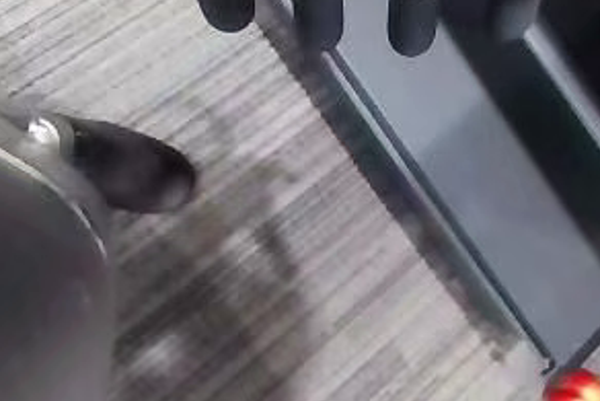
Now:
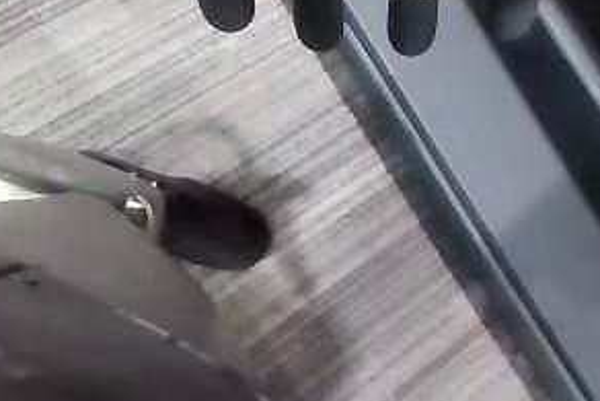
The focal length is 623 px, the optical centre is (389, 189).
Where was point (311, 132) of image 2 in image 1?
[233, 70]
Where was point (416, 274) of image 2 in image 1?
[348, 208]
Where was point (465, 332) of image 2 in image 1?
[400, 261]
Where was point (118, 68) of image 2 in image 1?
[18, 8]
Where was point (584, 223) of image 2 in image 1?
[505, 143]
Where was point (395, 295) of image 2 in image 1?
[329, 229]
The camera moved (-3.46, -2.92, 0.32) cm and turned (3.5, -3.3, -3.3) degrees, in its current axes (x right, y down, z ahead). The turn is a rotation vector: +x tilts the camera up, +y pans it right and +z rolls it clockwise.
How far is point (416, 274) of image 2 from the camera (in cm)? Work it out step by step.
Match in image 1: (348, 208)
Lens distortion: small
With the camera's turn undone = (348, 208) rotated by (-3.5, 3.3, 3.3) degrees = (382, 245)
Disparity in x = 382 - 416 = -34 px
Pixels from centre = 382 - 389 = -7 px
Depth = (focal length × move right - pixels from centre × move ahead) / disparity = (623 × (-3.46) - (-7) × 0.32) / (-34) = (-2155.58 - (-2.24)) / (-34) = -2153.34 / (-34) = 63.3 cm
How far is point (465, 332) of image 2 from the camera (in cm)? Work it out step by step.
Match in image 1: (400, 261)
Lens distortion: small
With the camera's turn undone = (400, 261) rotated by (-3.5, 3.3, 3.3) degrees = (431, 302)
Disparity in x = 431 - 465 = -34 px
Pixels from centre = 431 - 389 = 42 px
Depth = (focal length × move right - pixels from centre × move ahead) / disparity = (623 × (-3.46) - 42 × 0.32) / (-34) = (-2155.58 - 13.44) / (-34) = -2169.02 / (-34) = 63.8 cm
